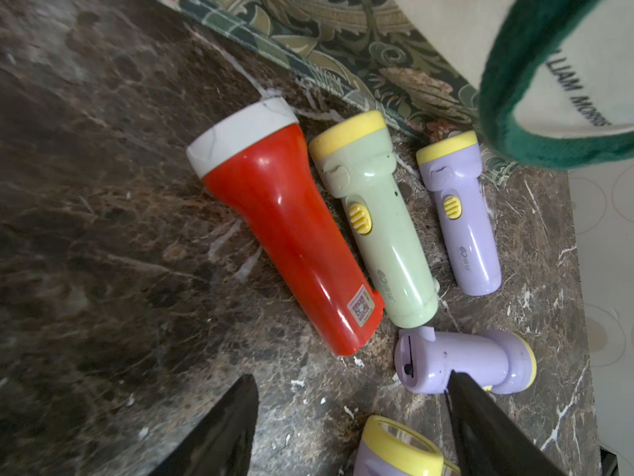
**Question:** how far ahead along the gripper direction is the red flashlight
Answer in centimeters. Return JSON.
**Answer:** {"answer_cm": 4.4}

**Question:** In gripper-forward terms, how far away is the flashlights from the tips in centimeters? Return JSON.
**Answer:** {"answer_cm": 7.4}

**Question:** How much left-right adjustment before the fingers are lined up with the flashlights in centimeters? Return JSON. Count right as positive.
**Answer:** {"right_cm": 1.5}

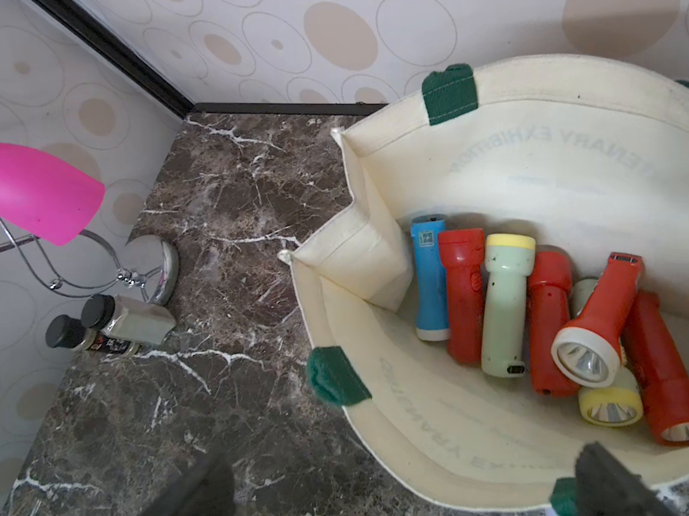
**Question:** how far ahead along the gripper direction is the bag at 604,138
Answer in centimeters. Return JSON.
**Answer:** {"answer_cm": 22.0}

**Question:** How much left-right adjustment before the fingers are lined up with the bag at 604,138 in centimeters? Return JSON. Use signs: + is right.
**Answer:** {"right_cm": 14.0}

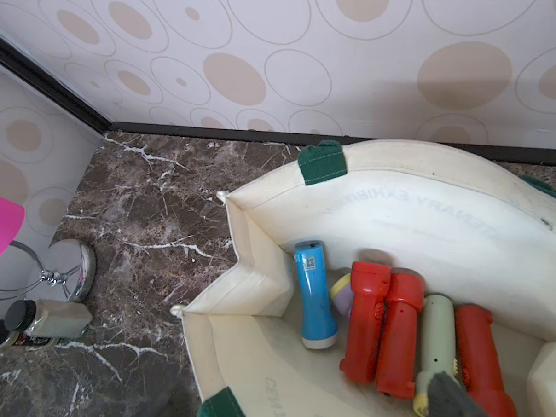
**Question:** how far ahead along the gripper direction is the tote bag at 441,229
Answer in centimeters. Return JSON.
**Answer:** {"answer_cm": 18.8}

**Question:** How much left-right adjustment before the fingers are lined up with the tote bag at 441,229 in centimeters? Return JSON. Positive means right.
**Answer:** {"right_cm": 12.1}

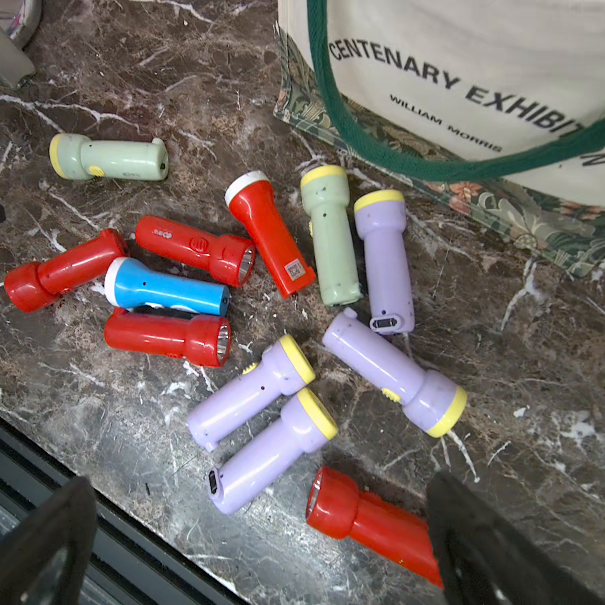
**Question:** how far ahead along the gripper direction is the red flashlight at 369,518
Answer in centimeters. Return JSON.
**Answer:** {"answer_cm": 10.6}

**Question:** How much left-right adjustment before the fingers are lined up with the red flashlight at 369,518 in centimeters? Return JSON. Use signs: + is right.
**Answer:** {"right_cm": 8.5}

